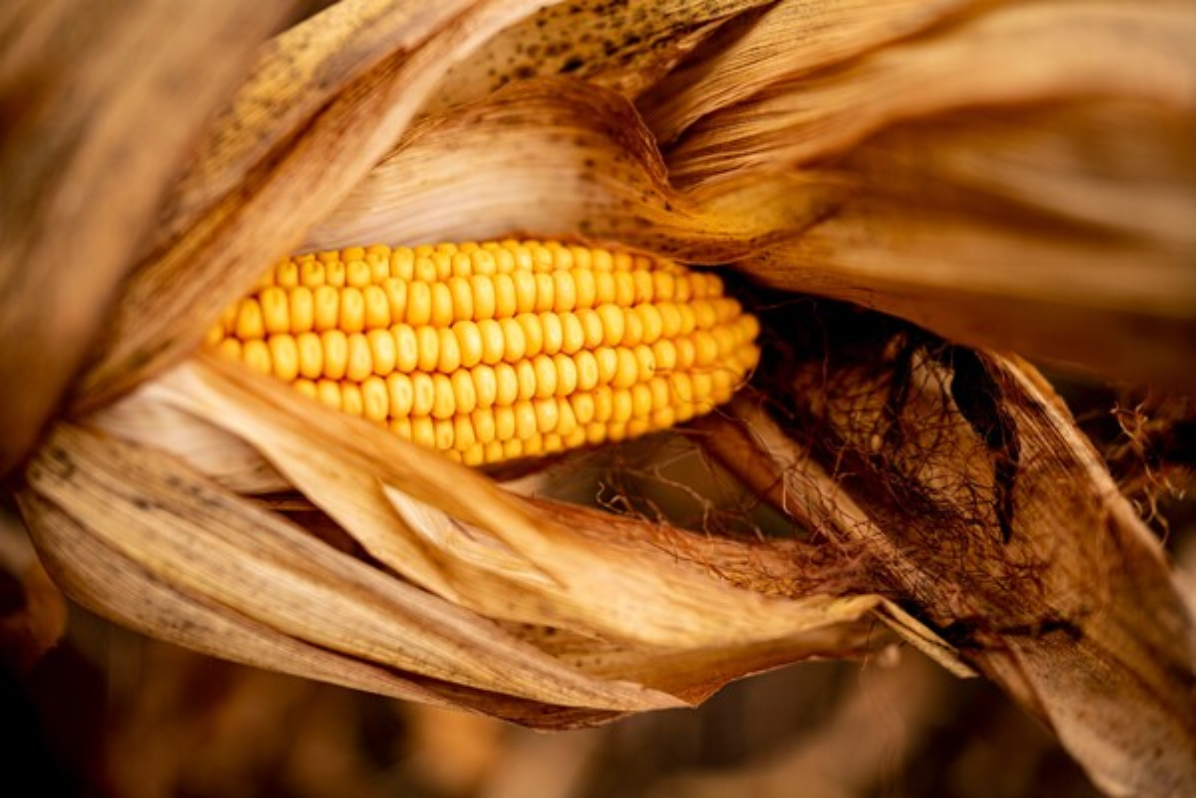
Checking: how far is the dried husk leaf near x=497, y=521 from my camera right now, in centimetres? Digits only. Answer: 26.9
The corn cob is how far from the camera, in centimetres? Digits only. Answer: 28.2
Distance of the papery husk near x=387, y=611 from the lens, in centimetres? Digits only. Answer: 26.7
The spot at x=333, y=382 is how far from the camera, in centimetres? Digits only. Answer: 27.1
